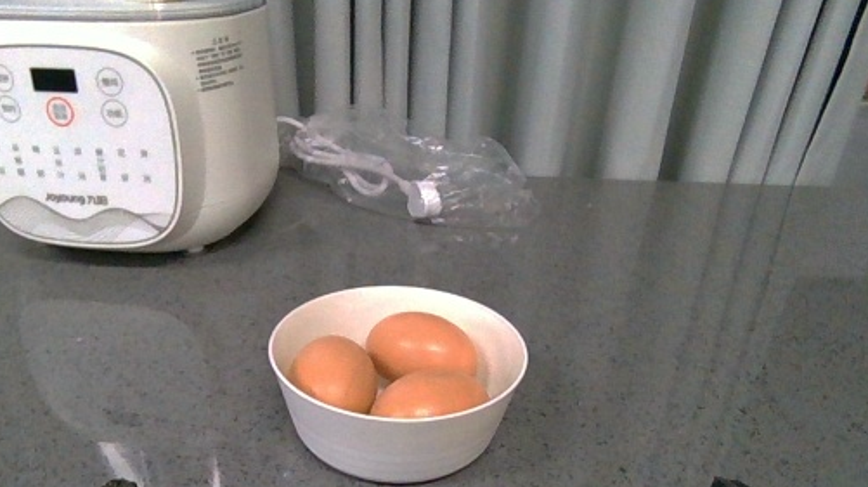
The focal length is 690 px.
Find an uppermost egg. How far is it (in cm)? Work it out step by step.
Position in the image: (411, 340)
Edge pixels: (366, 347), (471, 342)
Span in pixels = sqrt((471 - 366)**2 + (347 - 342)**2) = 105 px
Real span ~ 5.3 cm
Distance from the camera = focal length * real span / span in pixels = 690 * 5.3 / 105 = 34.8 cm
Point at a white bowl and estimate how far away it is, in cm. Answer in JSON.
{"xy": [388, 449], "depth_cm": 28.8}
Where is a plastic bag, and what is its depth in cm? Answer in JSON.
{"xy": [383, 170], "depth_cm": 64.6}
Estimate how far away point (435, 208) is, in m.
0.584
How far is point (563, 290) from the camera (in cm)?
48.5
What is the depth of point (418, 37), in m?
0.659
